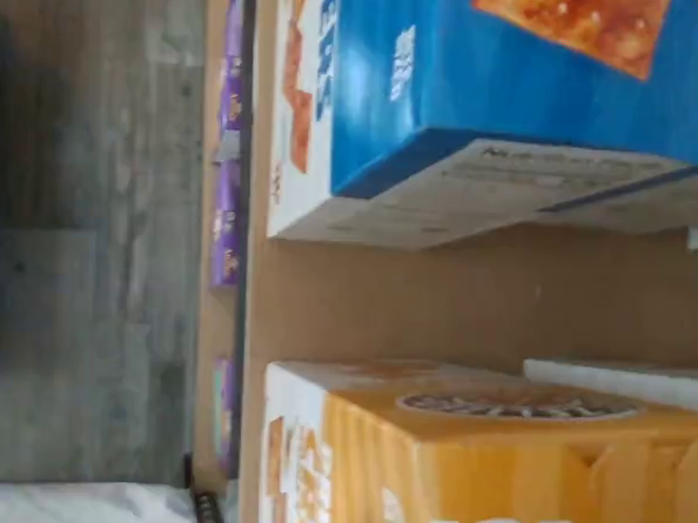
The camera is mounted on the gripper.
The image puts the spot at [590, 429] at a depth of 12.1 cm.
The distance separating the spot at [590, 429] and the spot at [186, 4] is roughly 105.1 cm.
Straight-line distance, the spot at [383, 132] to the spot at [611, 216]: 19.0 cm.
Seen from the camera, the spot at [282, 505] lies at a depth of 24.3 cm.
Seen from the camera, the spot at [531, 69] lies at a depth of 12.2 cm.
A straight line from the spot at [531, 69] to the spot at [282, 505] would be 17.6 cm long.
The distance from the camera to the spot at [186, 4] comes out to 105.0 cm.
